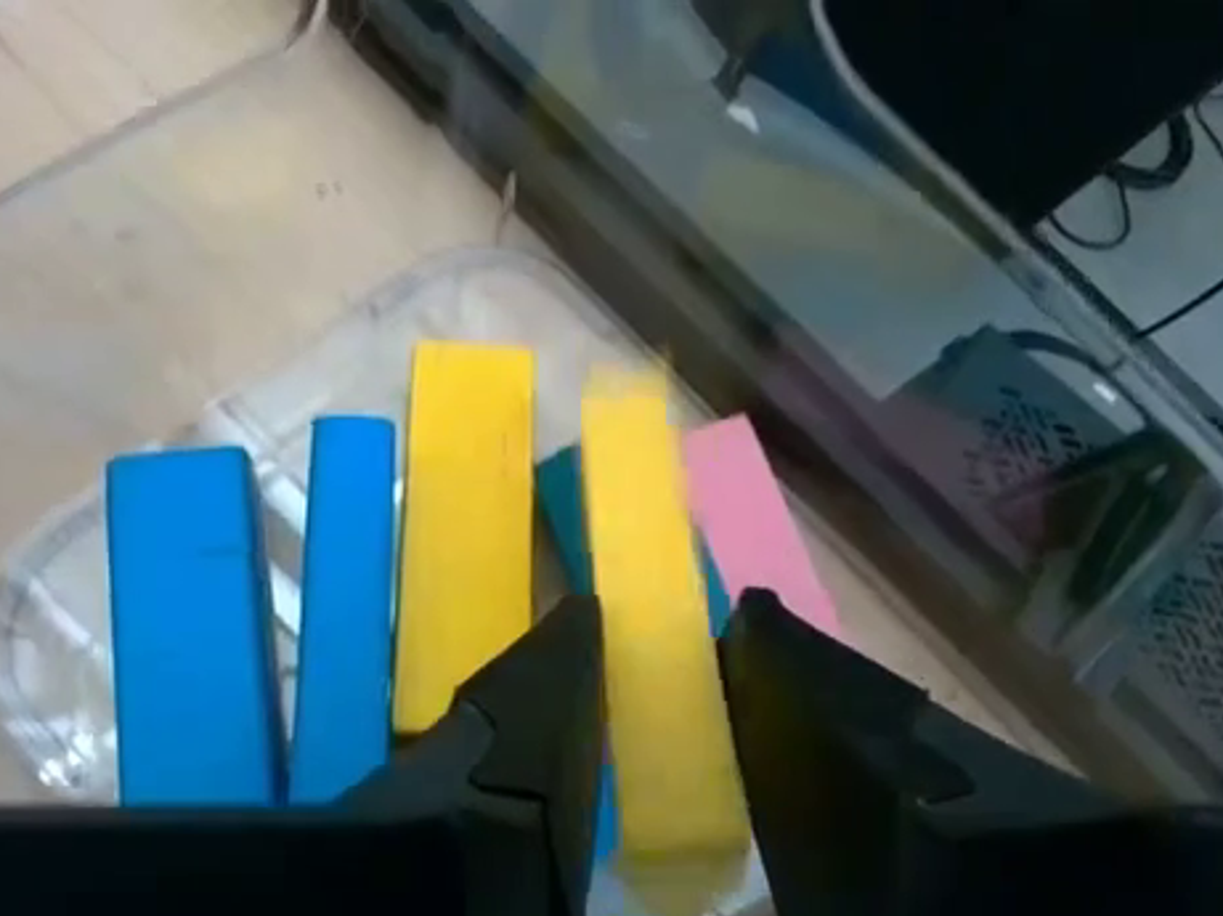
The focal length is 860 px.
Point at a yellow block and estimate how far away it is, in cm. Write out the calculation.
Location: (465, 566)
Edges: (404, 536), (531, 542)
Span in pixels = sqrt((531 - 404)^2 + (542 - 536)^2) = 127 px
Actual span: about 2.4 cm
Distance from the camera = focal length * actual span / span in pixels = 860 * 2.4 / 127 = 16.3 cm
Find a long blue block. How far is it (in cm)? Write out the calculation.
Location: (189, 566)
Edges: (114, 634), (270, 625)
Span in pixels = sqrt((270 - 114)^2 + (634 - 625)^2) = 156 px
Actual span: about 2.5 cm
Distance from the camera = focal length * actual span / span in pixels = 860 * 2.5 / 156 = 13.8 cm
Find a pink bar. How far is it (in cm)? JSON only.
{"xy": [744, 516], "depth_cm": 17.5}
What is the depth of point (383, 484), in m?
0.153
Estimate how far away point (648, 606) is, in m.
0.105
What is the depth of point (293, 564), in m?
0.166
